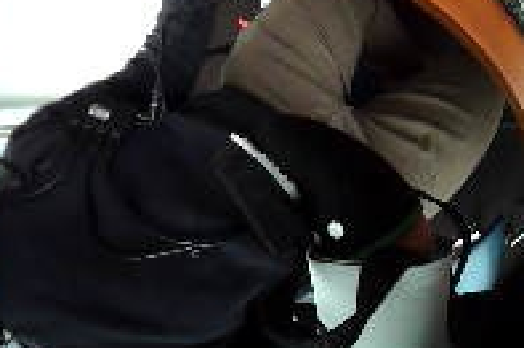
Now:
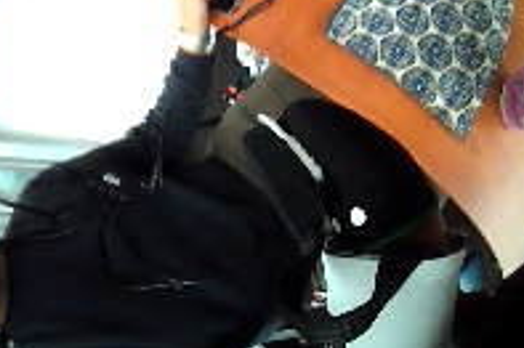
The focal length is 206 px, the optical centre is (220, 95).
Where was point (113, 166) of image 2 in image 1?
[100, 96]
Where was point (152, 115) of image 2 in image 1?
[151, 39]
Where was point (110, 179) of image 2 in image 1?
[97, 112]
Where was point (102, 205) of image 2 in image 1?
[88, 148]
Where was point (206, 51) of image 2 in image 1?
out of view
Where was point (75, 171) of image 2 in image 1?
[55, 109]
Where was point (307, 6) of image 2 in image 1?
out of view
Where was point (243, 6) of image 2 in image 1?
out of view
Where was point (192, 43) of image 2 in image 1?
out of view
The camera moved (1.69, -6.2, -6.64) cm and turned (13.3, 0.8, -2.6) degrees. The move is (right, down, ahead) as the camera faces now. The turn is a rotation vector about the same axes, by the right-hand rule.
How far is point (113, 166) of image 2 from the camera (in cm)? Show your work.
Same point in image 1: (100, 96)
Lens distortion: too large to triangulate
Depth ≈ 30.7 cm
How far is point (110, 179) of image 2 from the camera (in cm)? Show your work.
Same point in image 1: (97, 112)
Lens distortion: too large to triangulate
Depth ≈ 28.1 cm
